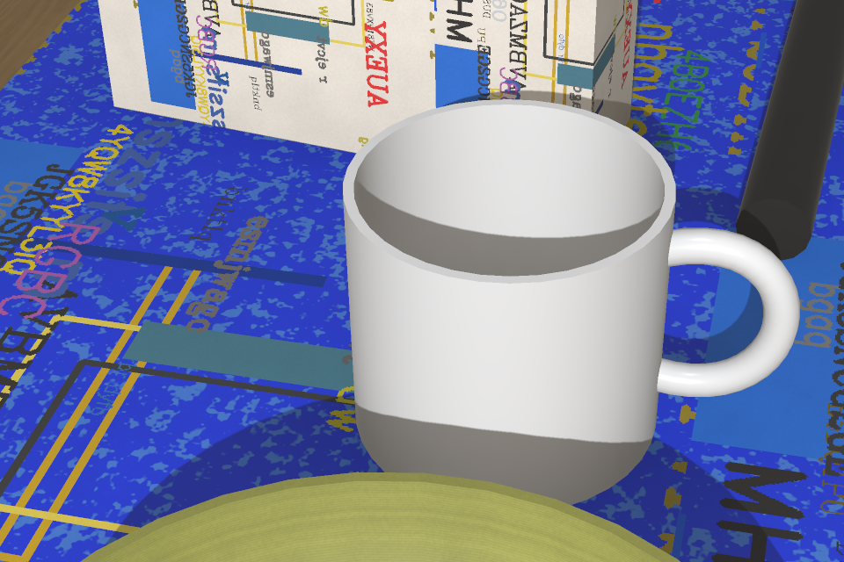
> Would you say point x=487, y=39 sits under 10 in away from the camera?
no
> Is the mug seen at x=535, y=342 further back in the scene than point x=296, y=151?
no
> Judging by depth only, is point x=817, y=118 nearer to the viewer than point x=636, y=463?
no
